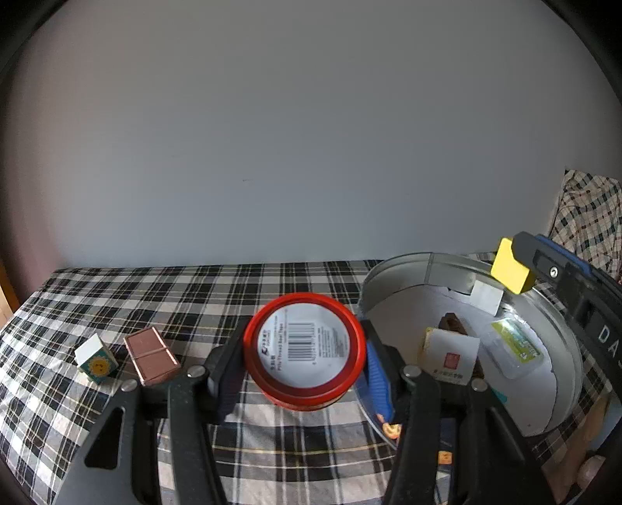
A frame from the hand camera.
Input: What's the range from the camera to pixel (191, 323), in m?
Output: 0.255 metres
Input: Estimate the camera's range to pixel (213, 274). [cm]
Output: 35.5 centimetres
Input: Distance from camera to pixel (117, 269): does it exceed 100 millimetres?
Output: Yes
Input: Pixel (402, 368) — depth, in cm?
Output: 7.6 centimetres
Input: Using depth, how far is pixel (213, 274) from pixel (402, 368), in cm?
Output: 33.2 centimetres
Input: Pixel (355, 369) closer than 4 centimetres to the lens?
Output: No
